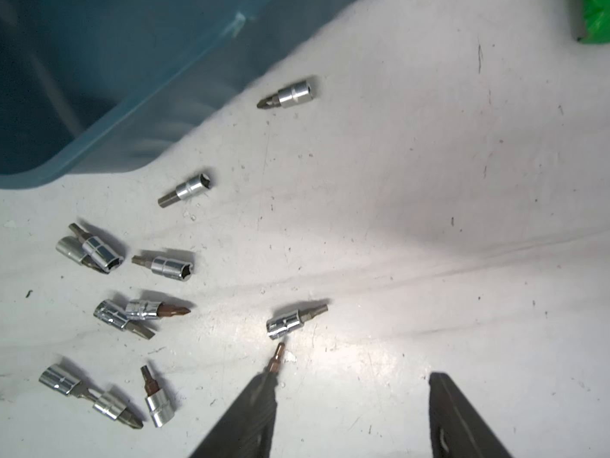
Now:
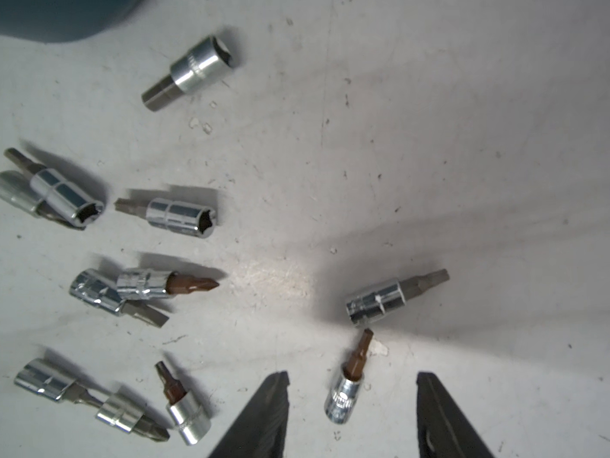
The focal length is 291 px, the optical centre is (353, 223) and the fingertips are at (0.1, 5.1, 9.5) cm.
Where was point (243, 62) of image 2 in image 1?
[216, 184]
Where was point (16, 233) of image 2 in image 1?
[61, 275]
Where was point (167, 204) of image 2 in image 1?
[164, 260]
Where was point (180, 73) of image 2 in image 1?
[180, 190]
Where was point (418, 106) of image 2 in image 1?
[309, 212]
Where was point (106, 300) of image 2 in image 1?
[116, 320]
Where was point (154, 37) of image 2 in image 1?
[169, 168]
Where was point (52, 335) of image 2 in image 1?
[70, 347]
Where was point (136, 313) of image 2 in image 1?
[134, 329]
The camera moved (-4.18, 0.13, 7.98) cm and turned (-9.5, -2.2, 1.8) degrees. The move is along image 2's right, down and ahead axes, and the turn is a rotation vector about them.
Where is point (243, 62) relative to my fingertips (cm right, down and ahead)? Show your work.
Same point in image 1: (216, 184)
Lens distortion: small
With the camera's turn undone = (216, 184) rotated by (9.5, 2.2, -1.8) degrees = (223, 139)
Parallax in y = 139 - 62 = 77 px
Pixels from centre = 139 - 223 = -84 px
Depth = (focal length × move down - pixels from centre × move ahead) / parallax = (291 × 0.13 - (-84) × 7.98) / 77 = (37.83 - (-670.32)) / 77 = 708.15 / 77 = 9.2 cm
Right of the camera ≈ -3.5 cm
Down from the camera ≈ -4.7 cm
Offset = (right, down, depth) - fingertips = (-3.5, -4.7, 9.2) - (0.1, 5.1, 9.5) = (-3.6, -9.8, -0.3) cm
Would the fingertips close on that exact spot? no
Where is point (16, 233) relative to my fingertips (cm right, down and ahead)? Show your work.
Same point in image 1: (61, 275)
Lens distortion: small
With the camera's turn undone = (61, 275) rotated by (9.5, 2.2, -1.8) degrees = (88, 234)
Parallax in x = 88 - 16 = 72 px
Pixels from centre = 88 - 353 = -265 px
Depth = (focal length × move right - pixels from centre × move ahead) / parallax = (291 × (-4.18) - (-265) × 7.98) / 72 = (-1216.38 - (-2114.7)) / 72 = 898.32 / 72 = 12.5 cm
Right of the camera = (x - centre x) × depth / focal length = (16 - 353) × 12.5 / 291 = -14.5 cm
Down from the camera = (y - centre y) × depth / focal length = (233 - 223) × 12.5 / 291 = 0.4 cm
Offset = (right, down, depth) - fingertips = (-14.5, 0.4, 12.5) - (0.1, 5.1, 9.5) = (-14.6, -4.7, 3.0) cm
Would the fingertips close on that exact spot? no
